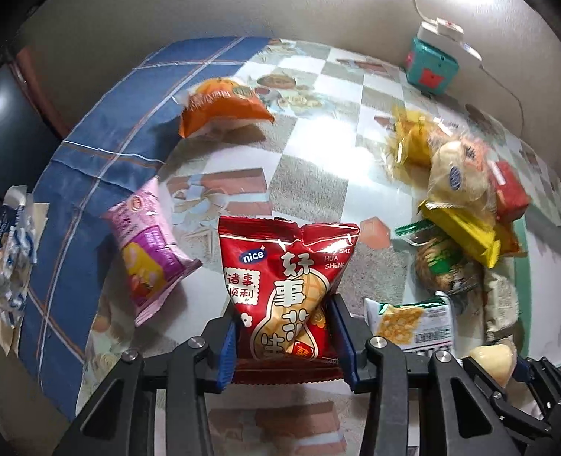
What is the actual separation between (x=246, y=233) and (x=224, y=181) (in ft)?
0.348

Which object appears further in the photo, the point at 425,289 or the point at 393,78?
the point at 393,78

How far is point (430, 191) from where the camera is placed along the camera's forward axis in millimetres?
160

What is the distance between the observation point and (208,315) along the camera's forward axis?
15.2cm

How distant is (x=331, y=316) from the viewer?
9.7 centimetres

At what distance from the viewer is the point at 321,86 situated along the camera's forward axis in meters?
0.268

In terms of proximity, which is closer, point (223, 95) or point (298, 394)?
point (298, 394)

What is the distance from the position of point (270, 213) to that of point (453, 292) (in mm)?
169

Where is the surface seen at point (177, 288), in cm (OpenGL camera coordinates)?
(-8.0, -4.6, -16.0)

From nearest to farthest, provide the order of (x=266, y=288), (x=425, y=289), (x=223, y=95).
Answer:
(x=266, y=288), (x=425, y=289), (x=223, y=95)

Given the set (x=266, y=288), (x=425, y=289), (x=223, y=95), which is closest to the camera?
(x=266, y=288)

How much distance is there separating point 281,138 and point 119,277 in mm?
203

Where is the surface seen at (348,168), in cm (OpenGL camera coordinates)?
(6.5, 5.8, -20.8)

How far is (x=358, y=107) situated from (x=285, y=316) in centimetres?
26.9

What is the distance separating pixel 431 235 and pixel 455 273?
0.130 ft

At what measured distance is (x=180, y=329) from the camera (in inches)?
5.78

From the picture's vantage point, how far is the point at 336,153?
215 mm

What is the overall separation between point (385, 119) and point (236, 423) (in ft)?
1.145

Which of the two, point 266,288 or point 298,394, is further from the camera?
point 298,394

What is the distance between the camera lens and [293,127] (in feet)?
0.751

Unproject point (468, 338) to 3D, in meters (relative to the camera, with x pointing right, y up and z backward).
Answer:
(0.177, -0.101, -0.140)

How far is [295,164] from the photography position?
20.7cm

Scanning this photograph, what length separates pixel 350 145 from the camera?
22.0 centimetres
